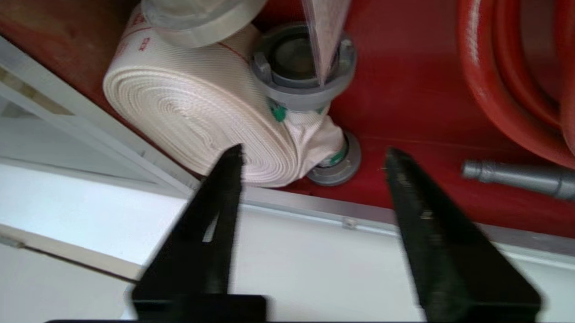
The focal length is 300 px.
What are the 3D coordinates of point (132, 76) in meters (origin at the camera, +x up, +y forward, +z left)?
(0.081, 0.284, 0.147)

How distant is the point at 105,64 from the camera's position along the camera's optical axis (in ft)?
1.092

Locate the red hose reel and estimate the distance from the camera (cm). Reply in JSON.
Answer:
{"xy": [516, 80], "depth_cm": 21.9}

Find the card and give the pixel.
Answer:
(325, 38)

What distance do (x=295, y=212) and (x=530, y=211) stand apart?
1.118 ft

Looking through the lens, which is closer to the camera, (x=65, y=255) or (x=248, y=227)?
(x=248, y=227)

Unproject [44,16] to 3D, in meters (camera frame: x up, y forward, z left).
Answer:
(0.132, 0.275, 0.222)

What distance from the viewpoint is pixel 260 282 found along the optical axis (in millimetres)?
440

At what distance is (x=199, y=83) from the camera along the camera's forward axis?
0.940ft

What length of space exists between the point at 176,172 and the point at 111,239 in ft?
0.901

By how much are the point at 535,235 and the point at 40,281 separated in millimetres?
877

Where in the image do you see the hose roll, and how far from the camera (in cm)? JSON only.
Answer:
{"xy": [198, 116], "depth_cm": 34.9}

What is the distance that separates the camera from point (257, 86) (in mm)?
310

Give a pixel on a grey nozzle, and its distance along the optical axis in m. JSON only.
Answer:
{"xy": [520, 178], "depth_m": 0.393}

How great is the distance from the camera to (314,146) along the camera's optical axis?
44.6cm

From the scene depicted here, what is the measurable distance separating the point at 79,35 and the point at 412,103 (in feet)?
1.358

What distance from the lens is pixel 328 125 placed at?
1.473 feet

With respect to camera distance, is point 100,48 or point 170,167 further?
point 170,167

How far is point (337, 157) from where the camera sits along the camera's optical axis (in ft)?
1.587

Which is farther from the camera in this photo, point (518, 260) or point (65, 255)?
point (65, 255)

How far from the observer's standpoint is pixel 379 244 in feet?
1.424
